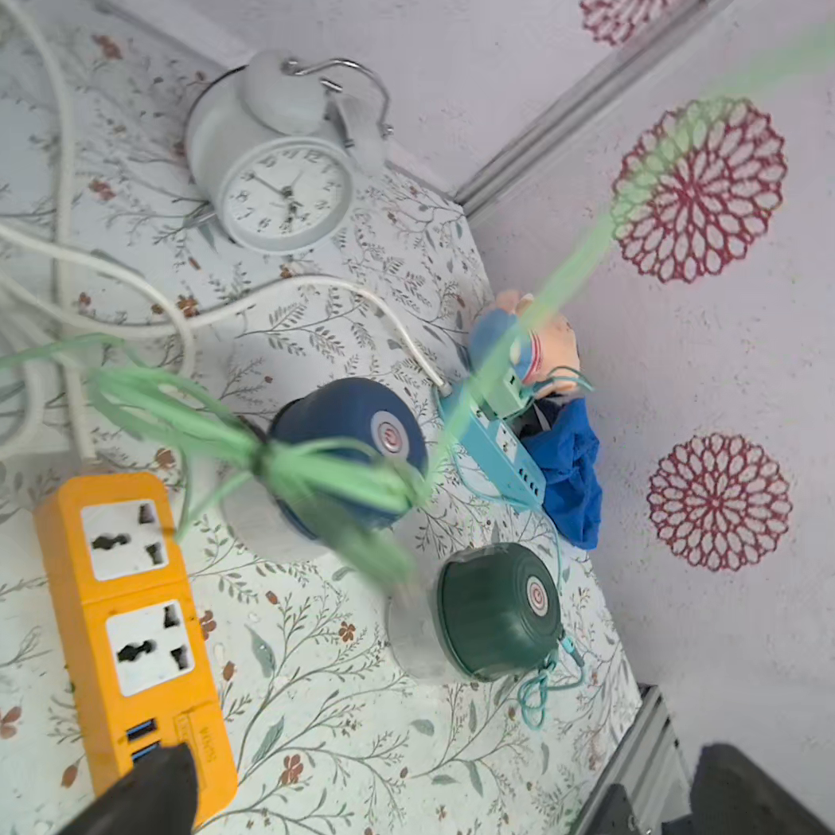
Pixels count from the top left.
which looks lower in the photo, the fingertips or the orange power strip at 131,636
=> The fingertips.
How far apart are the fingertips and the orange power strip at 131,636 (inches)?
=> 8 in.
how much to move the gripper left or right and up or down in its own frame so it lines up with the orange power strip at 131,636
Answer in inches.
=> 6 in left, then 3 in down.
